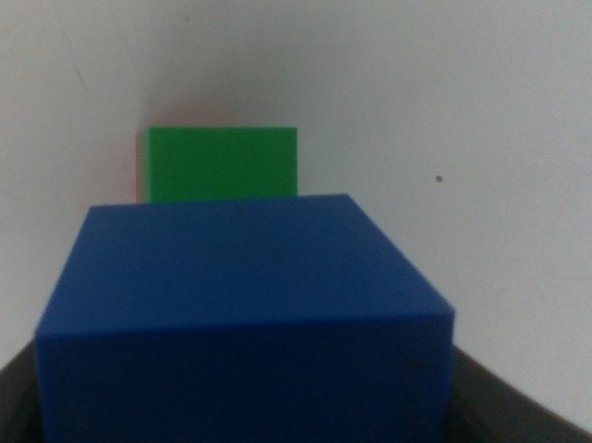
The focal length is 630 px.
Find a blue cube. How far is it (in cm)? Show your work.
Location: (240, 317)
Edge pixels: (41, 318), (453, 318)
Span in the image = 453 - 41 = 412 px
Real span ≈ 6.1 cm
Distance from the camera = focal length × real span / span in the image = 630 × 6.1 / 412 = 9.3 cm
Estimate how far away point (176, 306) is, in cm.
9.1
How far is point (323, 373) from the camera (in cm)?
8.7
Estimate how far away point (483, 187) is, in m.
0.326
